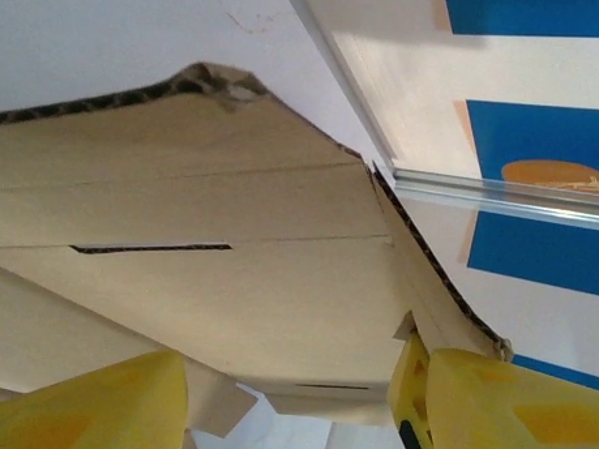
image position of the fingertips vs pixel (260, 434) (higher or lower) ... higher
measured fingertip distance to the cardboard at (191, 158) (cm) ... 4
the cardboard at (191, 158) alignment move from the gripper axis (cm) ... left: 2, up: 4
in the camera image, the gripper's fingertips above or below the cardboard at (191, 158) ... below
